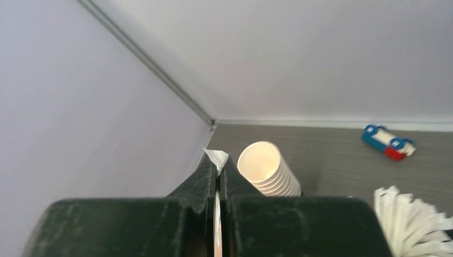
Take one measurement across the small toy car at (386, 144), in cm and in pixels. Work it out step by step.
Physical size ~ 4.8 cm
Endpoints: (383, 152), (392, 133)
Size in the image = sqrt((392 - 383)**2 + (152 - 133)**2) = 21 px
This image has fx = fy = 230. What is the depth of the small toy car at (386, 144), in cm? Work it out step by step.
Depth = focal length * physical size / size in the image = 230 * 4.8 / 21 = 52.6 cm
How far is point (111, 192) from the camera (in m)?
0.753
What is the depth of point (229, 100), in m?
0.853
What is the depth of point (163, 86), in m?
0.879
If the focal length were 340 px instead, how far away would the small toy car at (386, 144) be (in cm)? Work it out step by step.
Depth = focal length * physical size / size in the image = 340 * 4.8 / 21 = 77.7 cm
